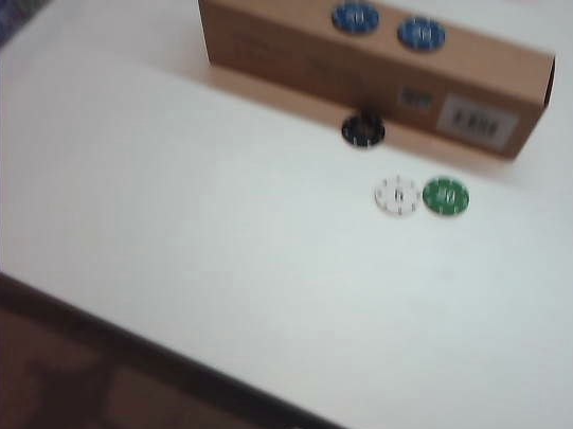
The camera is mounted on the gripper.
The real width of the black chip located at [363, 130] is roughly 3.9 centimetres.
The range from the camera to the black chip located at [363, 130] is 42.7 centimetres.
